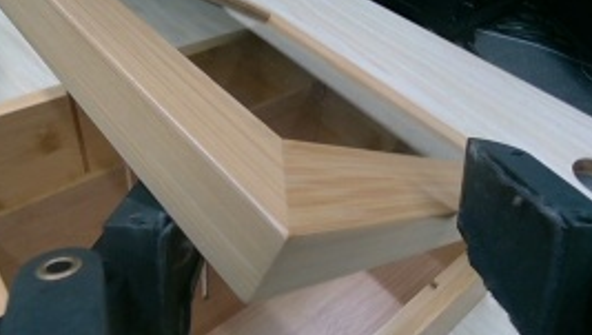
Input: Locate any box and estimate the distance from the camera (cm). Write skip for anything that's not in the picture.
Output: 36,165, 28.5 cm
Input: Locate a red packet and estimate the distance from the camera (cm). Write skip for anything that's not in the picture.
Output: skip
